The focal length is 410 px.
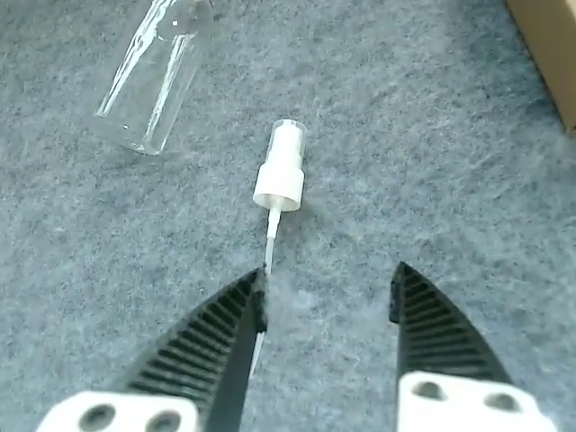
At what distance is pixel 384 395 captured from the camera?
0.17 metres

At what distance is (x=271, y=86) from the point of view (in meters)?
0.22

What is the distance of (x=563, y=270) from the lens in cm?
16.3

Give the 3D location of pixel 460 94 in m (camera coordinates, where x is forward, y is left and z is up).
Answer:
(0.192, -0.082, 0.057)

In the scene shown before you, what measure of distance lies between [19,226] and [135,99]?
0.344ft

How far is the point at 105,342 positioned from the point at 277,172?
0.414 ft

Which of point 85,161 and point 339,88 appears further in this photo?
point 85,161

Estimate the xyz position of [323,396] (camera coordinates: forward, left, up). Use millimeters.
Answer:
(175, -16, -78)

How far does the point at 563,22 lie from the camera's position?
150 millimetres

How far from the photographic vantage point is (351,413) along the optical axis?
0.17 metres

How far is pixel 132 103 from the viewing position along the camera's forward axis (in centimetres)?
24.7

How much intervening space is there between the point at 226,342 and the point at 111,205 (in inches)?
6.68

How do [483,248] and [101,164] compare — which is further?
[101,164]

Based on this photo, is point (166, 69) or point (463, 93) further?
point (166, 69)

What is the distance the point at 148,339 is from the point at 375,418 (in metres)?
0.11

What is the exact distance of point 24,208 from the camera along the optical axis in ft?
0.82

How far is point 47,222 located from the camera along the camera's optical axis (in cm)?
24.3

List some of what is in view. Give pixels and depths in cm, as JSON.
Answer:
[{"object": "bare bottle", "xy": [152, 76], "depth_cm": 24.8}]
